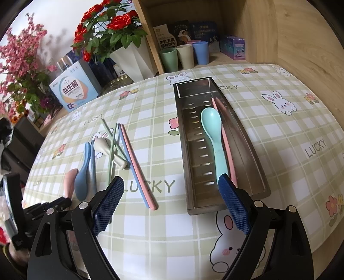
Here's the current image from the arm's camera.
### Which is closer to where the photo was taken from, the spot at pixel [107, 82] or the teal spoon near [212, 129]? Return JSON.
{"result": "teal spoon near [212, 129]"}

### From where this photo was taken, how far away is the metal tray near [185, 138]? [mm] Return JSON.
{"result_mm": 190}

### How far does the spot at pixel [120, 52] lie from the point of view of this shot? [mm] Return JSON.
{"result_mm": 377}

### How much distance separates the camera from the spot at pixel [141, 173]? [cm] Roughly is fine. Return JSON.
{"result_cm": 22}

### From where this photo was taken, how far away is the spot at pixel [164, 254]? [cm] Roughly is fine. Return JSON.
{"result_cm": 13}

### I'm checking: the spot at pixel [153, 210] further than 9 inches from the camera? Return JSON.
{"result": false}

